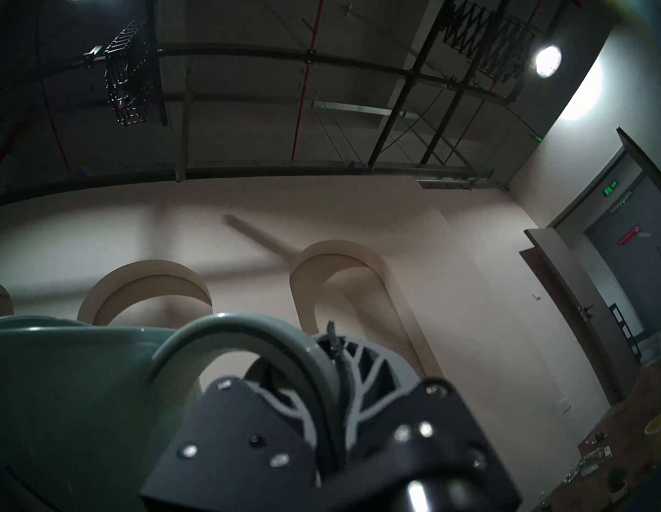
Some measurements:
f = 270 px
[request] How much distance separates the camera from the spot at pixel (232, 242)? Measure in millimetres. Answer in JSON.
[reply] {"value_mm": 1893}
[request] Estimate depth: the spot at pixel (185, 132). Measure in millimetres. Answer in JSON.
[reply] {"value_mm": 2625}
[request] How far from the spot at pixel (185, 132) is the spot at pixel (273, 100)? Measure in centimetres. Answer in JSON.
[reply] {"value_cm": 152.1}
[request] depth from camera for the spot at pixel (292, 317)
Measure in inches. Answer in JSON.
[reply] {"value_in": 64.9}
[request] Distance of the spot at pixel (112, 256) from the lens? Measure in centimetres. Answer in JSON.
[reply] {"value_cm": 159.8}
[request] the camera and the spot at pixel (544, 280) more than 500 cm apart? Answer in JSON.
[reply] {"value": false}
